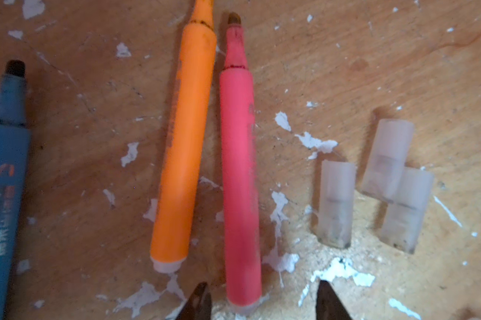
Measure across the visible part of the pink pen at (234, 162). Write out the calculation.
Physical size ~ 1.5 cm
Edges: (221, 163), (255, 161)
Size in the image = sqrt((255 - 221)**2 + (163 - 161)**2) = 34 px
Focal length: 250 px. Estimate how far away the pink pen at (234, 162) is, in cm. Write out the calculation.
Depth = focal length * physical size / size in the image = 250 * 1.5 / 34 = 11.0 cm
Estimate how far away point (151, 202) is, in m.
0.116
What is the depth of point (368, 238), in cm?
12.5
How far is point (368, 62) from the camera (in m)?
0.126
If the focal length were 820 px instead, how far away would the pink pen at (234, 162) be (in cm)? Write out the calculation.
Depth = focal length * physical size / size in the image = 820 * 1.5 / 34 = 36.2 cm
